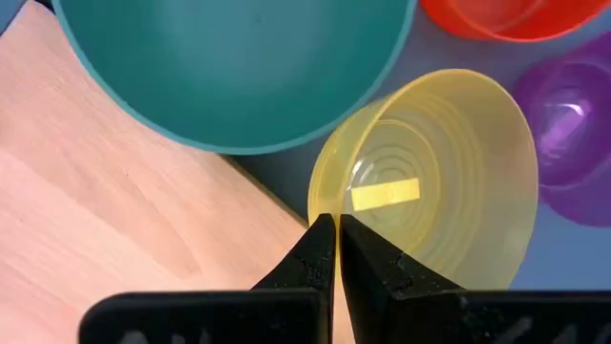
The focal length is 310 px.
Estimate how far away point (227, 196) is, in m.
0.152
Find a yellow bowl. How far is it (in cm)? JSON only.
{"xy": [425, 168], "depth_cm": 15.6}
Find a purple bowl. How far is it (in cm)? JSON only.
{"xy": [563, 89], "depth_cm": 19.9}
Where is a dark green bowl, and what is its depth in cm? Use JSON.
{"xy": [241, 75], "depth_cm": 18.6}
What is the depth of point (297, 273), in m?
0.065
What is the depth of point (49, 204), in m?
0.147
